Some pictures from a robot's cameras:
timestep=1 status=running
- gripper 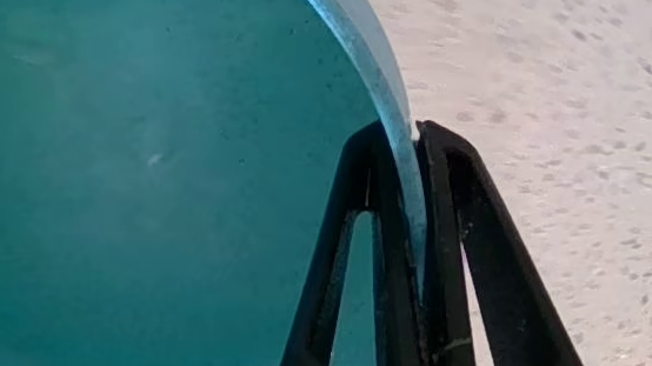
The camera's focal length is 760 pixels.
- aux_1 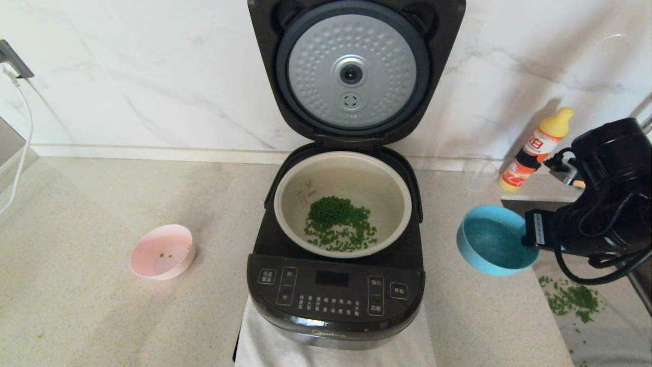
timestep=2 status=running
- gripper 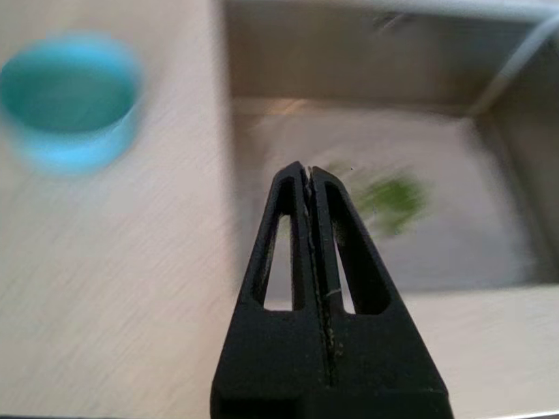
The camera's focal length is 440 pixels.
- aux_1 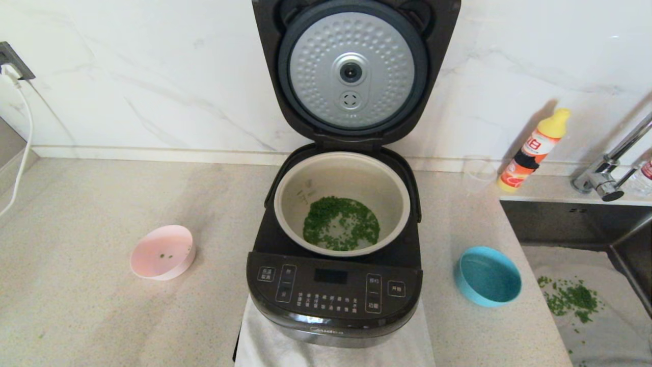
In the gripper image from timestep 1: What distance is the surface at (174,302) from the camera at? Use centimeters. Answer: Approx. 16.7 cm
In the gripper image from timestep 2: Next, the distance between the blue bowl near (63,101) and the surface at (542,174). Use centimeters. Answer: Approx. 67.3 cm
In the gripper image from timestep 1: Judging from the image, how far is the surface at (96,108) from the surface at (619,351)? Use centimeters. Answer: Approx. 22.4 cm
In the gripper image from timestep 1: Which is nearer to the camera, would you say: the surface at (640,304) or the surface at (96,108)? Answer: The surface at (96,108)
